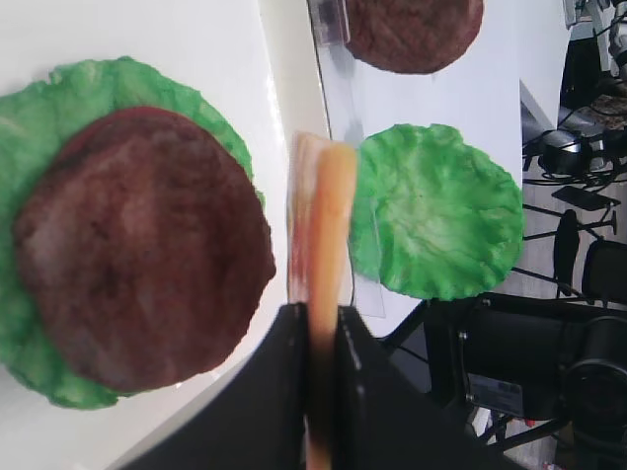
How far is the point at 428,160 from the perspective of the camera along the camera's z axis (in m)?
0.282

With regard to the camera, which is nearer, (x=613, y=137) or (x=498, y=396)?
(x=498, y=396)

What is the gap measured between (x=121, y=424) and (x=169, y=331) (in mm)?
68

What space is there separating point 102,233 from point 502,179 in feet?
0.682

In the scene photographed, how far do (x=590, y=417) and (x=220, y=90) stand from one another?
381mm

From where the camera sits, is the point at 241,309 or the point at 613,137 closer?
the point at 241,309

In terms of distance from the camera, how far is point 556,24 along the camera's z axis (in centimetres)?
92.1

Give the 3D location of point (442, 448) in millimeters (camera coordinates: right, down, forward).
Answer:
(17, 27, 64)

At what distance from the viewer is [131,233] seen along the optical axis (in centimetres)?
14.6

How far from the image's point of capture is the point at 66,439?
181 millimetres

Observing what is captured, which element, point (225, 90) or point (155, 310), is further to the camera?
point (225, 90)

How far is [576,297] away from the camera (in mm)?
2458

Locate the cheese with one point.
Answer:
(323,211)

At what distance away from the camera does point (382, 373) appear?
8.6cm

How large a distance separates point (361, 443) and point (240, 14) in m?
0.209

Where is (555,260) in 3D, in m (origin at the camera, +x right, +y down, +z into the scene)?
(1.243, 0.128, 2.510)

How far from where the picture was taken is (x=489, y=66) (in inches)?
19.79

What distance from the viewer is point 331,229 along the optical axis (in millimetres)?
95
